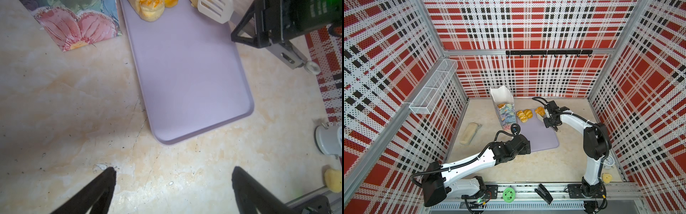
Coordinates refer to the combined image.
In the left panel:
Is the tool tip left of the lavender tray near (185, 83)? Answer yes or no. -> yes
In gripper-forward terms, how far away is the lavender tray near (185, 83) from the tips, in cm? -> roughly 20.1cm
